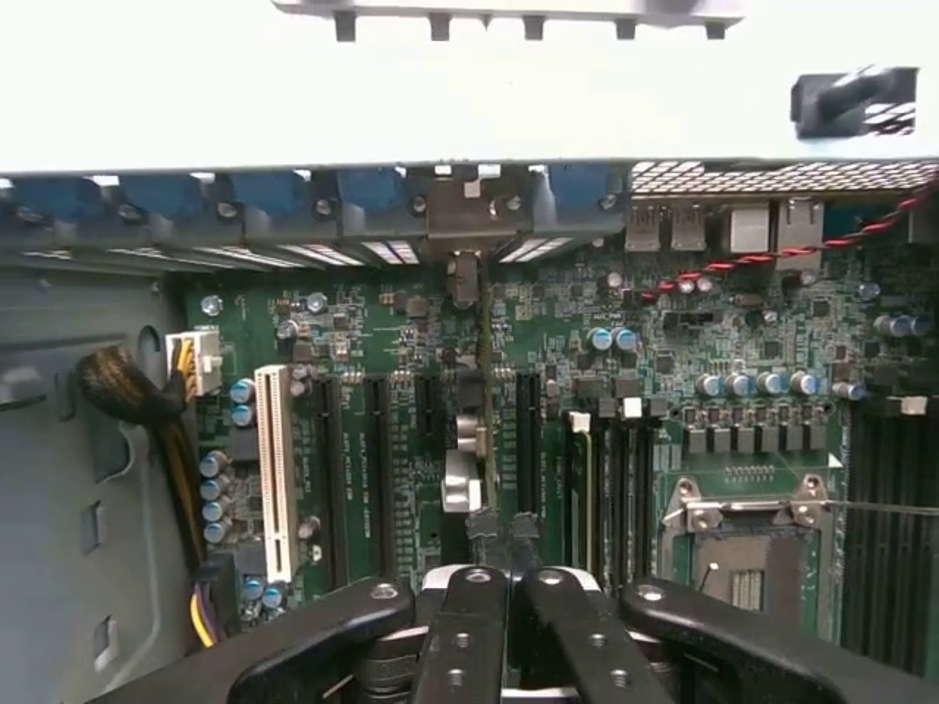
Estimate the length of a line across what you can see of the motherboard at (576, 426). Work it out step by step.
Real span ~ 27.7 cm
Opposite edges: (197, 415), (854, 435)
Apparent span = sqrt((854 - 197)**2 + (435 - 415)**2) = 657 px
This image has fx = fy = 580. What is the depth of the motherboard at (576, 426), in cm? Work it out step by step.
Depth = focal length * real span / apparent span = 580 * 27.7 / 657 = 24.5 cm
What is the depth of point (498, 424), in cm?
23.9
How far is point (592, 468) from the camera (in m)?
0.239
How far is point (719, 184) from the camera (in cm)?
18.7
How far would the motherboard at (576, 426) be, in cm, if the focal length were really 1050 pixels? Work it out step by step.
Depth = focal length * real span / apparent span = 1050 * 27.7 / 657 = 44.3 cm
